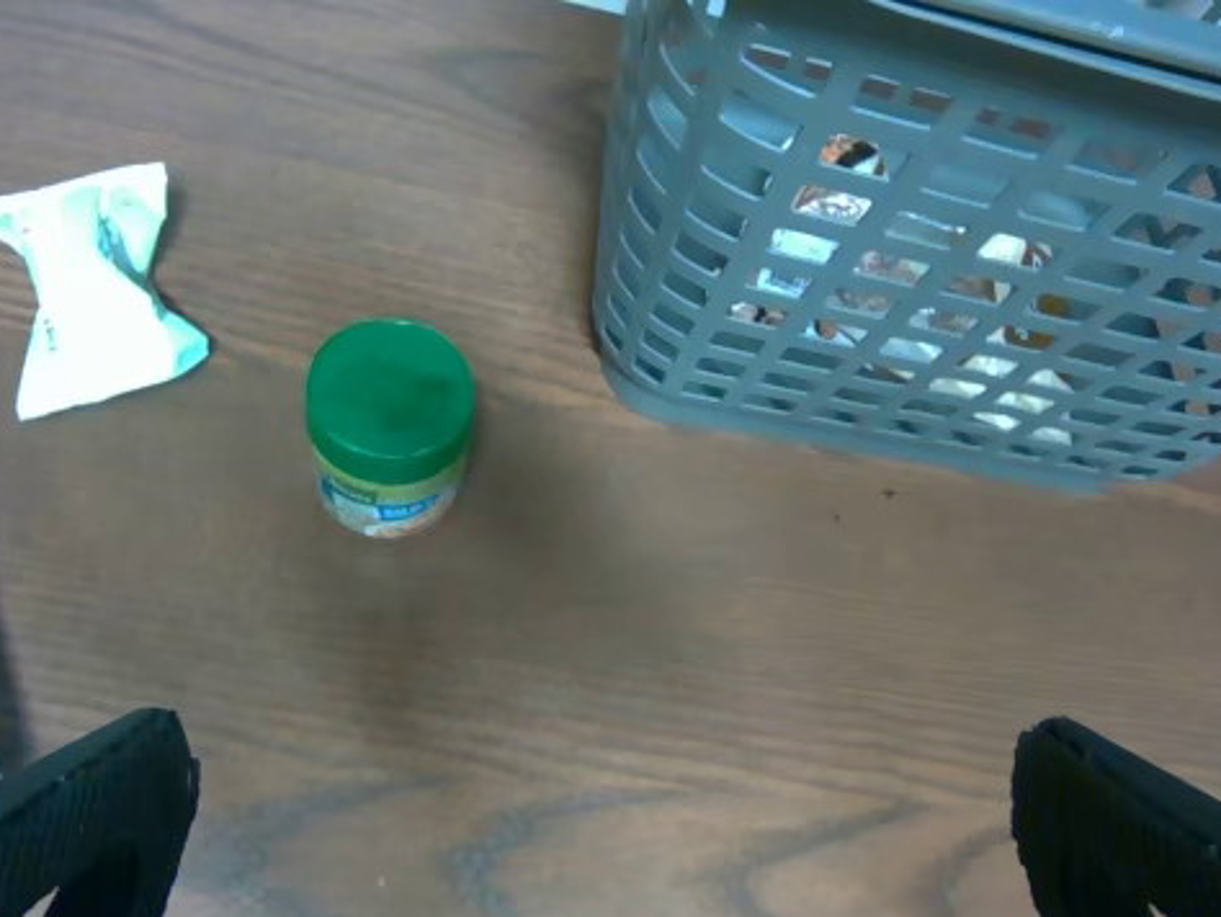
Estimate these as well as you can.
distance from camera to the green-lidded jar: 32 cm
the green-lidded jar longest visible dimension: 10 cm
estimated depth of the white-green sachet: 36 cm
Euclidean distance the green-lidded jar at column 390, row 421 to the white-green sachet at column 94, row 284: 16 cm
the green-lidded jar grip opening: 6 cm
